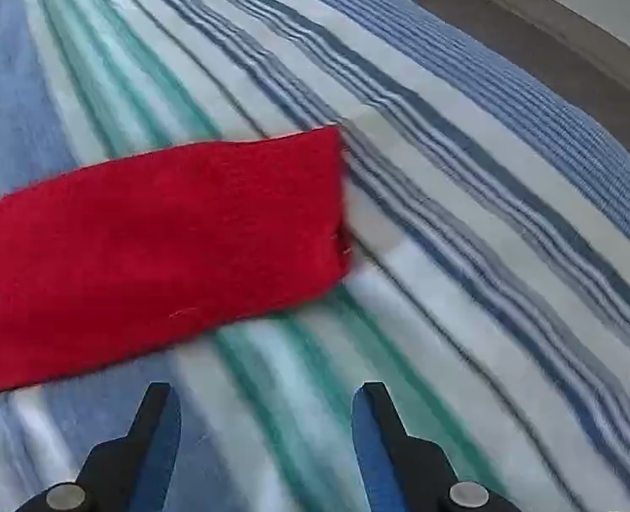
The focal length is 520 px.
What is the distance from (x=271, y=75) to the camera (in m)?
0.24

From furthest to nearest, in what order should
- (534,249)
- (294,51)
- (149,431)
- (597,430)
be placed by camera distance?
(294,51), (534,249), (597,430), (149,431)

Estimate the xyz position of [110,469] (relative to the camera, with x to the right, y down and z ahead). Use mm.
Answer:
(-36, 38, 82)

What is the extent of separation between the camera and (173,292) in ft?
0.61

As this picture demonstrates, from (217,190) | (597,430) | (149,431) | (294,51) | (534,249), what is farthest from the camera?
(294,51)

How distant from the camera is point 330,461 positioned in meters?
0.14

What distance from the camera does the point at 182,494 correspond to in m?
0.15

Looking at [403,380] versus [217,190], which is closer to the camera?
[403,380]

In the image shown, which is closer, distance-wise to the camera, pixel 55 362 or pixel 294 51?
pixel 55 362

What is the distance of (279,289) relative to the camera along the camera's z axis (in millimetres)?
176

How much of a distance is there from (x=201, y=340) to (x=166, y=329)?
1.4 cm

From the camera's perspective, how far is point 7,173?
0.833 feet

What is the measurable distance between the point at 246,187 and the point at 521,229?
10.3cm

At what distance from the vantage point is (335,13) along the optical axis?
255 mm

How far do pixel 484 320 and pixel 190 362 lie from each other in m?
0.10

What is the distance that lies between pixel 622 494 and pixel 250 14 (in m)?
0.28

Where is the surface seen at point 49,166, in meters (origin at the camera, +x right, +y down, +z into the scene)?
(-0.138, -0.048, 0.245)

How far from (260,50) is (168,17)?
8.5cm

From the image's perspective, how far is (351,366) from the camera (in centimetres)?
15.8

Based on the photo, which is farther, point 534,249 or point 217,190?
point 217,190

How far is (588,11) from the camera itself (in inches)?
31.55

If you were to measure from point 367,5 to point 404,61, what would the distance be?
0.06 metres

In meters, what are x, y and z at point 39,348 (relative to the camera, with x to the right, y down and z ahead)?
(-0.112, 0.038, 0.190)
